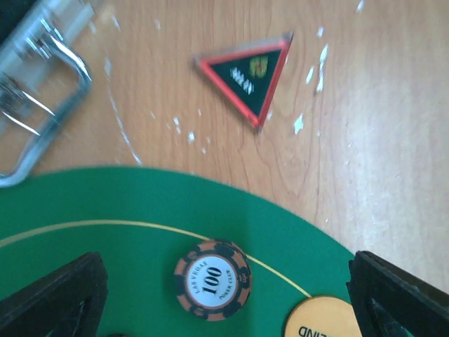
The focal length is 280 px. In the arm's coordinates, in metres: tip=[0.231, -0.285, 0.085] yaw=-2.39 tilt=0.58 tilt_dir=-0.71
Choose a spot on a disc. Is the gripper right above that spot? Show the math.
Disc: pixel (214, 279)
Going straight down, the gripper lands at: (233, 248)
Offset right in the picture ≈ -0.011 m
Offset up in the picture ≈ -0.016 m
Picture right, in the arm's axes = (cos(yaw), sin(yaw)) = (cos(-2.39), sin(-2.39)) = (-0.731, -0.683)
Picture up, in the arm's axes = (-sin(yaw), cos(yaw)) = (0.683, -0.731)
Move = offset right × picture right + offset up × picture up = -0.011 × (-0.731, -0.683) + (-0.016) × (0.683, -0.731) = (-0.003, 0.019) m
New position = tip + move = (0.231, -0.285) + (-0.003, 0.019) = (0.228, -0.266) m
Length of the move = √((-0.003)² + 0.019²) = 0.019 m
Lined up (within 0.02 m)? 0.019 < 0.02, so yes
